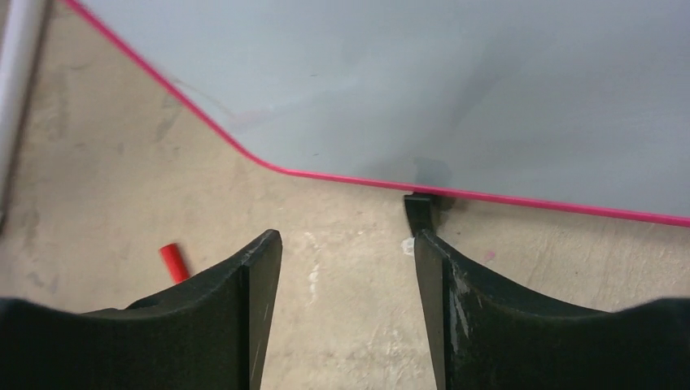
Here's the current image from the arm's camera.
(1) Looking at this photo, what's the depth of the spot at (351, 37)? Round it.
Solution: 10 centimetres
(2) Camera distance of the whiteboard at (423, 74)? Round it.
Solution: 11 centimetres
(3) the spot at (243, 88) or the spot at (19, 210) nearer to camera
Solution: the spot at (243, 88)
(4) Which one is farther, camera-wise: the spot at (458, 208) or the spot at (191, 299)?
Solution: the spot at (458, 208)
